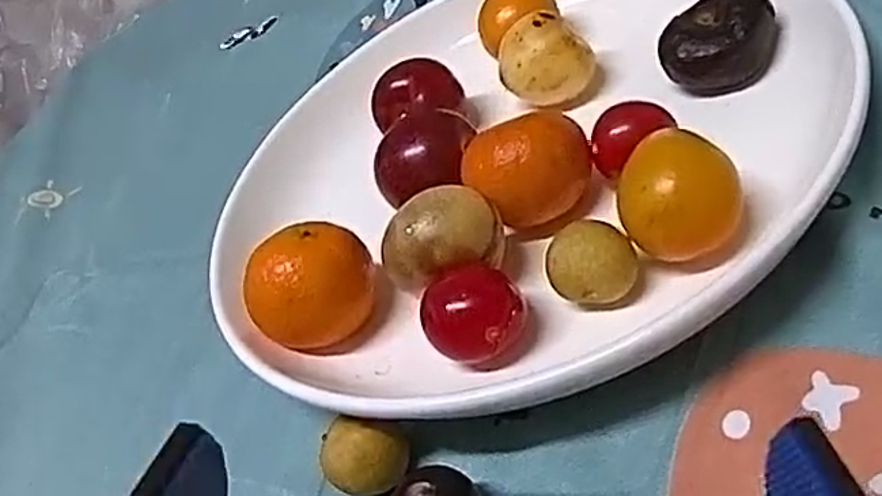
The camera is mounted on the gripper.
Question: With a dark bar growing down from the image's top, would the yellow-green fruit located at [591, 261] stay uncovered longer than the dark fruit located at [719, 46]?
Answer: yes

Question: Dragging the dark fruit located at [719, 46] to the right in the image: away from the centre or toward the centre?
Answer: away from the centre

